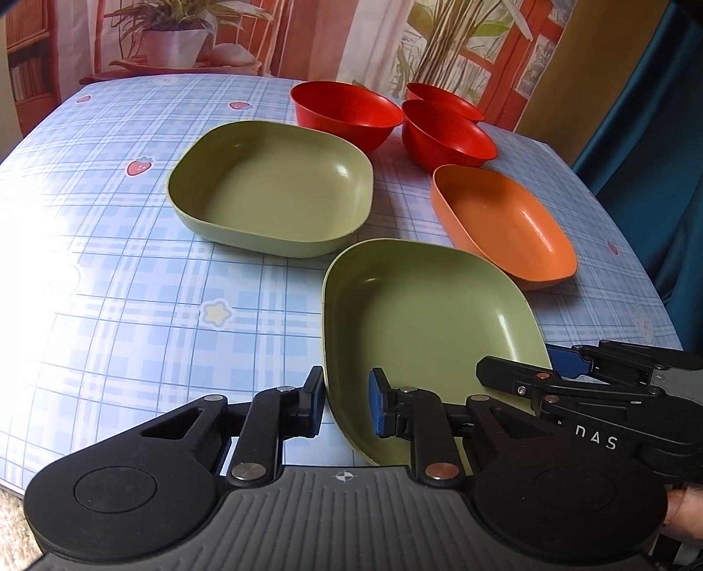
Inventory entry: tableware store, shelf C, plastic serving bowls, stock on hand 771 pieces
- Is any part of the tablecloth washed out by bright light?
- Yes, the left side of the tablecloth is overexposed and nearly white.
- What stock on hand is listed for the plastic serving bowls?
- 771 pieces
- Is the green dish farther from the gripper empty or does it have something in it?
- It's empty
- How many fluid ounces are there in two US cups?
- Two US cups hold 16 US fluid ounces.
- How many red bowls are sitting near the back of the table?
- Three
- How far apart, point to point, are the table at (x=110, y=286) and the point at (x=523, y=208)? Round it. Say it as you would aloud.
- thirty-seven centimetres
